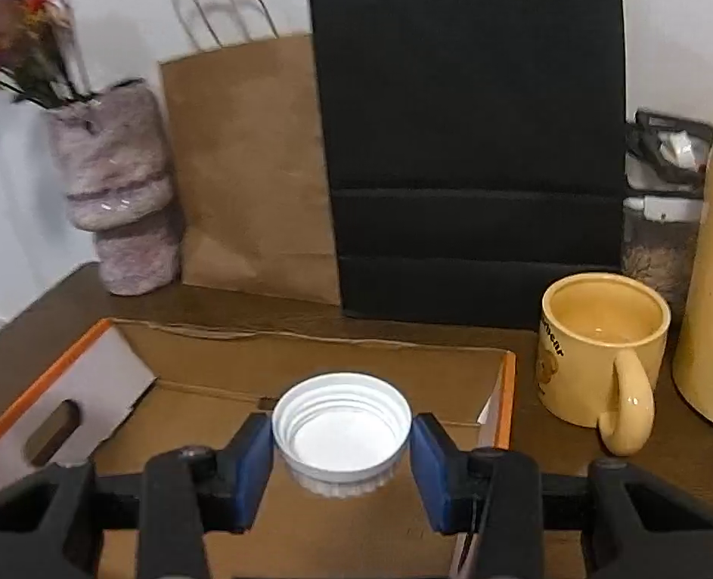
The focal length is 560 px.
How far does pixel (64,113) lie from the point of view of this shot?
Approximately 51.7 centimeters

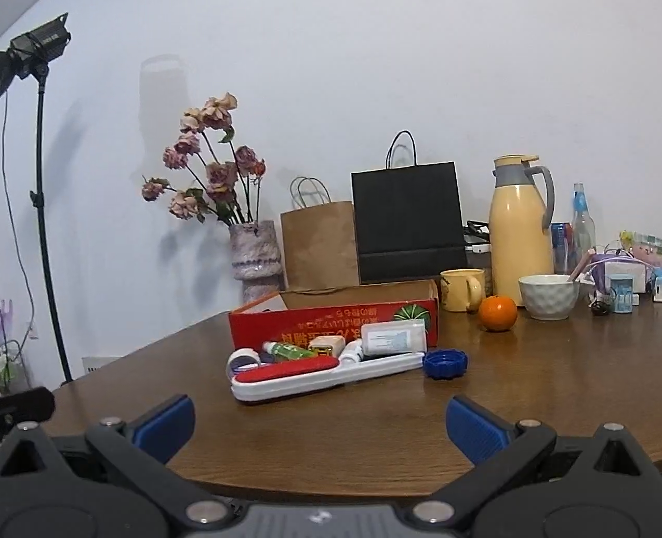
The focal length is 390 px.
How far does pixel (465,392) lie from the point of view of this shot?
Approximately 37.8 centimeters

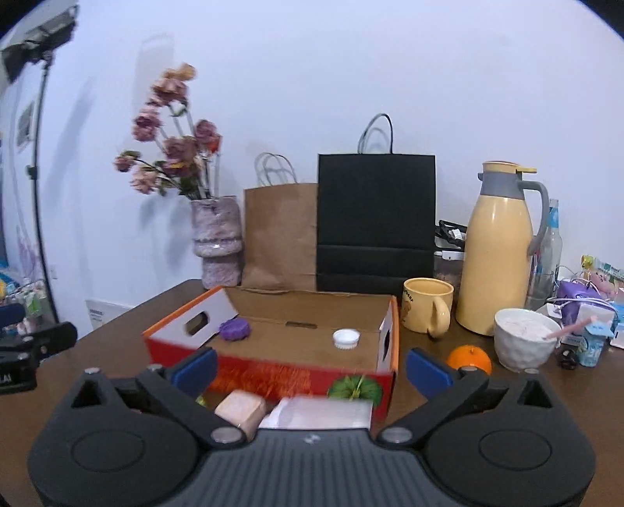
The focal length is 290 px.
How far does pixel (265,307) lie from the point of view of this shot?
Approximately 54.9 centimeters

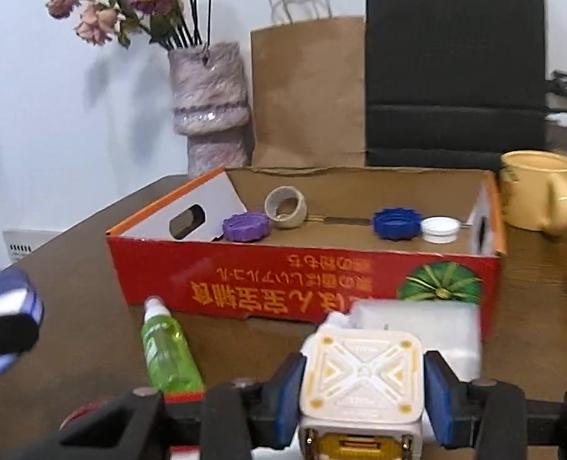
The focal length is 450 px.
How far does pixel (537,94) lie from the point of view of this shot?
Approximately 52.1 centimeters

